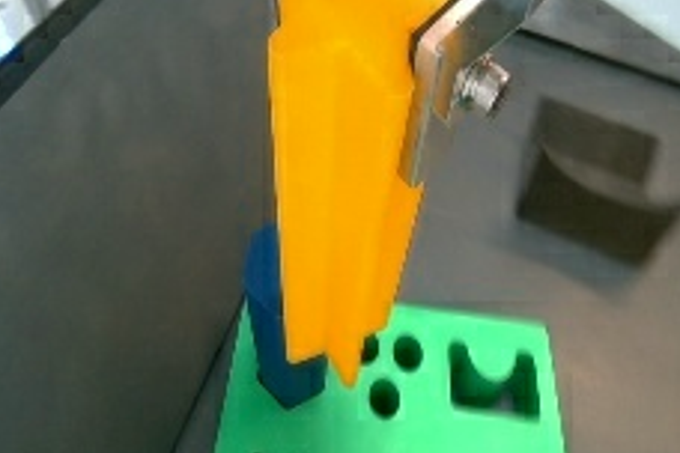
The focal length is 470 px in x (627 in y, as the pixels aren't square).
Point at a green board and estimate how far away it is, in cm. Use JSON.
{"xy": [451, 424], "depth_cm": 31.6}
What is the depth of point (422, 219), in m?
0.460
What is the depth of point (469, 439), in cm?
31.2
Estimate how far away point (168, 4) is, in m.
0.397
